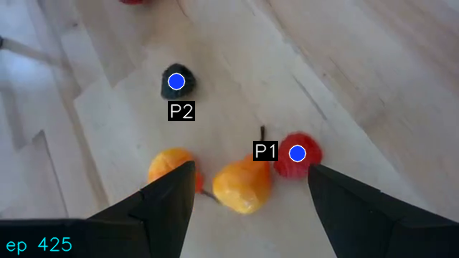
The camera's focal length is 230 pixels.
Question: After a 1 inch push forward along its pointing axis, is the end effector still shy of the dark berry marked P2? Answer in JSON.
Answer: {"answer": true}

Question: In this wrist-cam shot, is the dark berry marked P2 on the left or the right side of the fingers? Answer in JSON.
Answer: {"answer": "left"}

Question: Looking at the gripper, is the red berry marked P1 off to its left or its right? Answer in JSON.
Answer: {"answer": "right"}

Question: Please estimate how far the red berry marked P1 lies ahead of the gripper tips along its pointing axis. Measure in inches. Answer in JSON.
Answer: {"answer_in": 0.5}

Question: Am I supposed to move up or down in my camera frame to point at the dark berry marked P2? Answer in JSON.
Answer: {"answer": "up"}

